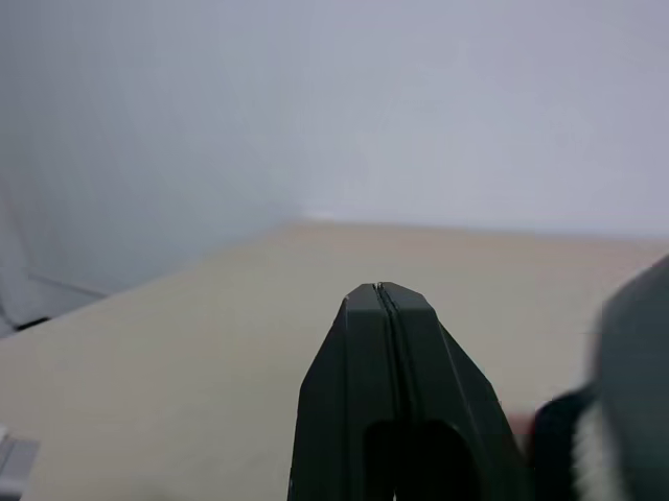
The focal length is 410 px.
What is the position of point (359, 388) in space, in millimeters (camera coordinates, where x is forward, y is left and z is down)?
(62, -4, 21)

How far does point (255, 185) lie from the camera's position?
0.82 metres

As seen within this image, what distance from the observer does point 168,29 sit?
2.567 feet

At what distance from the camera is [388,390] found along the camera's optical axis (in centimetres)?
6.2

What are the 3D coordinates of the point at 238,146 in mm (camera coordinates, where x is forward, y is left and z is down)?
(804, 177, -201)

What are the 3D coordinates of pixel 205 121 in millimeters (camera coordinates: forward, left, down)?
(813, 245, -253)

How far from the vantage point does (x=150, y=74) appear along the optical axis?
825mm

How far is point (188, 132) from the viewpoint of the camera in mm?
832

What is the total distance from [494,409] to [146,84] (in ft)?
3.08

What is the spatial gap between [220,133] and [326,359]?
80.9 cm

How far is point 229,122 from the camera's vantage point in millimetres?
796

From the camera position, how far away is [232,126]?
79.7cm

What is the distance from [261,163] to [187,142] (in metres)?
0.17

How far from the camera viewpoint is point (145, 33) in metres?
0.80

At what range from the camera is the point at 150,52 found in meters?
0.81
